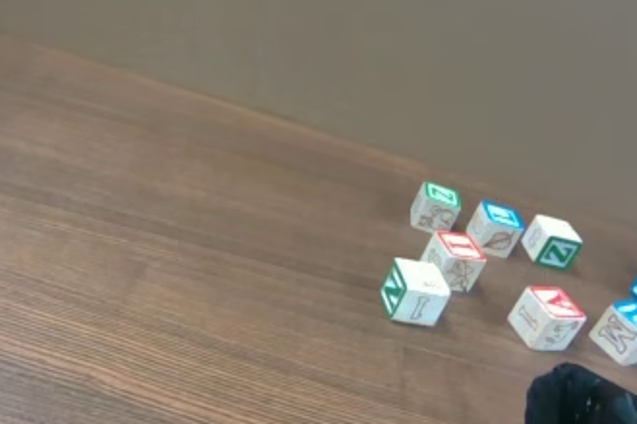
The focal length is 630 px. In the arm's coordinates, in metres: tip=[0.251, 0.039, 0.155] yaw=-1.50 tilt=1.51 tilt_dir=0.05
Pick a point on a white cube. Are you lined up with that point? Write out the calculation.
White cube: at (546, 318)
Spot straight below the gripper: below the picture
Offset right in the picture ~ 0.246 m
Offset up in the picture ~ 0.240 m
Picture right, in the arm's axes = (cos(yaw), sin(yaw)) = (cos(-1.50), sin(-1.50)) = (0.071, -0.997)
Picture up, in the arm's axes = (-sin(yaw), cos(yaw)) = (0.997, 0.071)
Move = offset right * picture right + offset up * picture up = 0.246 * (0.071, -0.997) + 0.240 * (0.997, 0.071) = (0.257, -0.228) m
Target = tip + move = (0.251, 0.039) + (0.257, -0.228) = (0.508, -0.189) m
Distance to move = sqrt(0.257**2 + (-0.228)**2) = 0.344 m
Lined up (within 0.02 m)? 0.344 >= 0.02, so no
